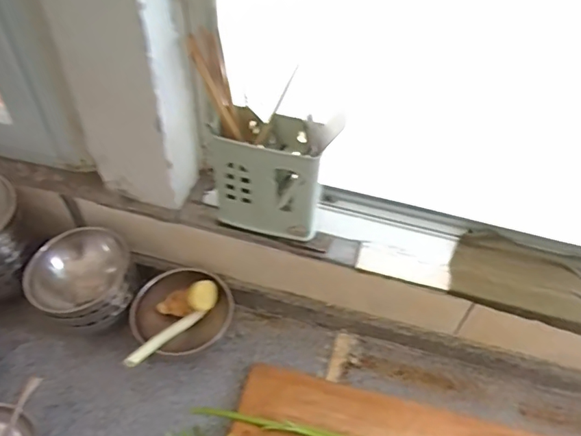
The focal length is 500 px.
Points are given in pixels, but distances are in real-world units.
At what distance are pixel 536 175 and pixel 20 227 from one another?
0.786m

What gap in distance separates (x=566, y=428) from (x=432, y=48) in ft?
1.818

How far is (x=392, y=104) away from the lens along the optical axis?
0.711 metres

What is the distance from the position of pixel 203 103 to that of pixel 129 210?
0.640 ft

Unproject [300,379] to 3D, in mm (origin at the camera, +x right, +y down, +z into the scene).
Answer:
(14, 231, 715)

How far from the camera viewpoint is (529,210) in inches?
31.04

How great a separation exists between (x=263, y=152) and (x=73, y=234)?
0.350 meters

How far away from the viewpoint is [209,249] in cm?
82.0

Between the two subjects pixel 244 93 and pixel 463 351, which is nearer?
pixel 244 93

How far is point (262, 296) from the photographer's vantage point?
0.791 m

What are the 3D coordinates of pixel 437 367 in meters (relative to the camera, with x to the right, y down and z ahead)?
(0.222, 0.226, 0.755)

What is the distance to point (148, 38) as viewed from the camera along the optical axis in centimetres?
54.8

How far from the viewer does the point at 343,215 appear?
736 mm

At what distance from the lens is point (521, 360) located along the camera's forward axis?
2.372ft

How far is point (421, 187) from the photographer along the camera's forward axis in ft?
2.537

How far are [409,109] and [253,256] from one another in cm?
33.9

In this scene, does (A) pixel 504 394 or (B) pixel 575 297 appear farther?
(A) pixel 504 394

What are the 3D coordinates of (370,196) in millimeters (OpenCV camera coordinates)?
(121, -33, 758)

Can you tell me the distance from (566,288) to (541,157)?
20.5 cm

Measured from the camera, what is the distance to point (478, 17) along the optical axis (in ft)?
2.108
